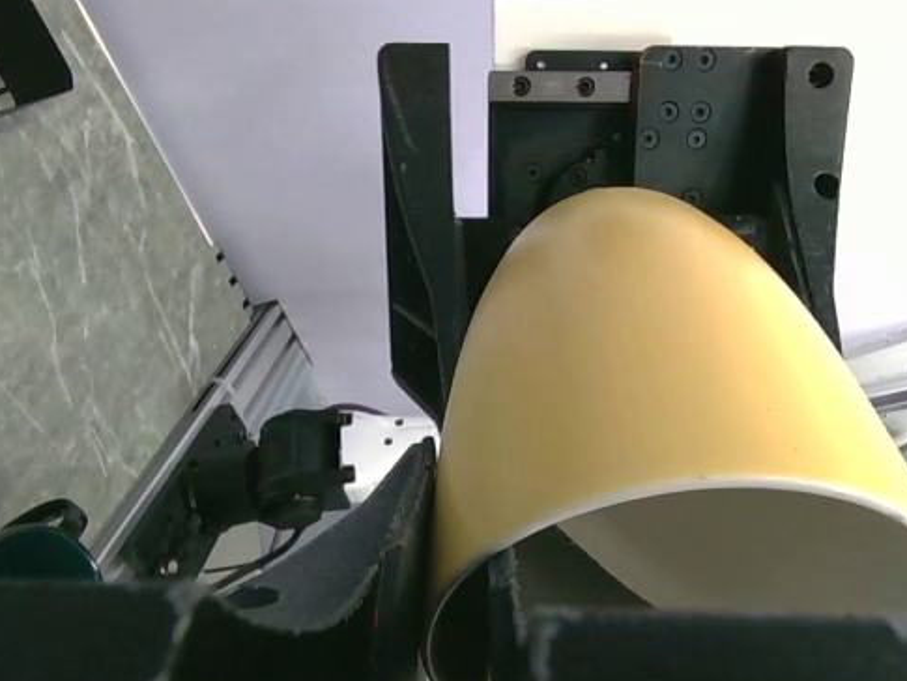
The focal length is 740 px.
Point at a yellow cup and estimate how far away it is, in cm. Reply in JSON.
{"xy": [653, 401], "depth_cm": 9.5}
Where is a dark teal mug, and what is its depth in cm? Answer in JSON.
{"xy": [34, 549], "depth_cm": 38.2}
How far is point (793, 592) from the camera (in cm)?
13.3
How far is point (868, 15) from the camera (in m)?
0.687
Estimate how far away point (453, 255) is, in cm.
19.5
